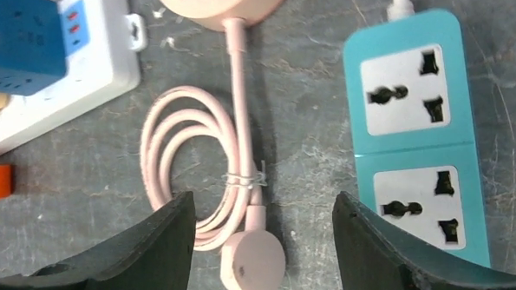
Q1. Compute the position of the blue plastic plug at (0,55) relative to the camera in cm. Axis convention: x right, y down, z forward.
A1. (-17.1, -6.5, 23.8)

